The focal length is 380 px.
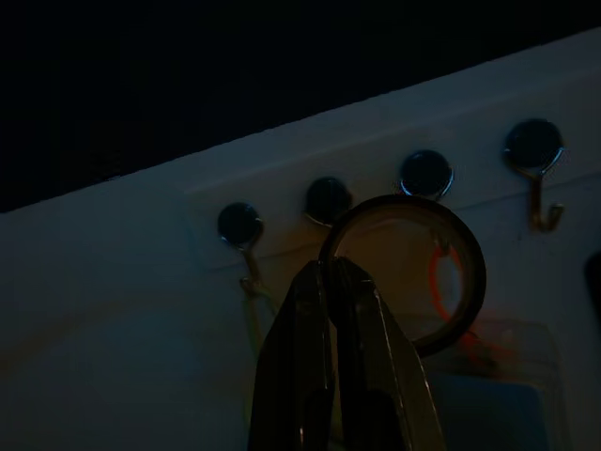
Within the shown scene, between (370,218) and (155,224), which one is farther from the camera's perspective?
(155,224)

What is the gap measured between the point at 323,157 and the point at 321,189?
0.046 feet

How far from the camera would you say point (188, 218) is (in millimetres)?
176

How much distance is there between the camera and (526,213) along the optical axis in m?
0.15

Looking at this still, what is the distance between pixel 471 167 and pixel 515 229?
3.1 centimetres

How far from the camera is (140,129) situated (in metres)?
0.18

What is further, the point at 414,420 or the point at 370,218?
the point at 370,218

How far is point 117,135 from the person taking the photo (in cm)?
17.7

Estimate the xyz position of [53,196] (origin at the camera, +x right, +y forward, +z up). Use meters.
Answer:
(-0.121, 0.183, 0.015)

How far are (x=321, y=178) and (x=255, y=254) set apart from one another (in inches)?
1.78

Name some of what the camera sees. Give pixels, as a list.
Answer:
- key ring (404, 273)

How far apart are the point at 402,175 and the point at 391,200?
5.3 centimetres

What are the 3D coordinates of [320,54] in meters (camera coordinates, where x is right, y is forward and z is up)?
(0.007, 0.163, 0.075)

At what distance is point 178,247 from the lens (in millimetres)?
178

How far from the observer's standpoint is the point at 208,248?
17.6 cm

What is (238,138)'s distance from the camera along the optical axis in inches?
6.82

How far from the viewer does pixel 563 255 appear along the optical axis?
0.15m

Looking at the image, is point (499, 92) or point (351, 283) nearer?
point (351, 283)
